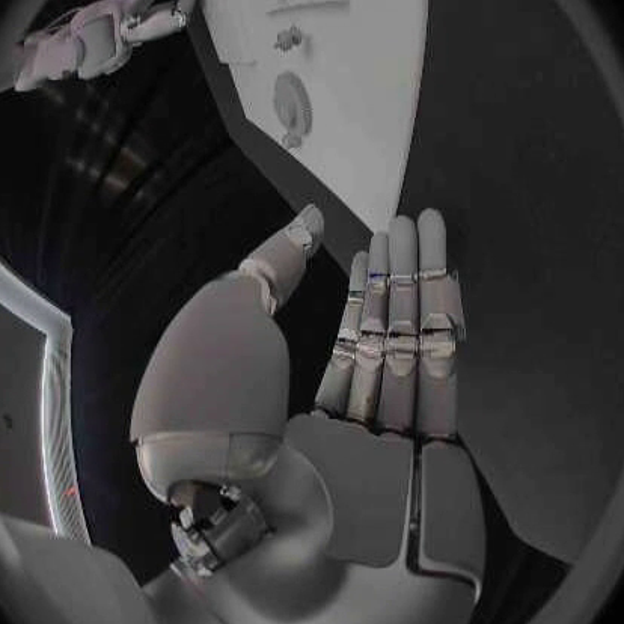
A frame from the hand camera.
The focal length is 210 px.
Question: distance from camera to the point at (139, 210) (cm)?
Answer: 106.3

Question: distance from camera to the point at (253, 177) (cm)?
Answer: 120.6

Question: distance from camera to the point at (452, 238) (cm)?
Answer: 12.4

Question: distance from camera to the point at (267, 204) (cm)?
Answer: 115.2

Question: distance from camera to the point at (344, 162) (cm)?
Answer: 17.1

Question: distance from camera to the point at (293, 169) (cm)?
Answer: 29.2

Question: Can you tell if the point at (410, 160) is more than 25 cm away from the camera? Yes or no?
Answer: no

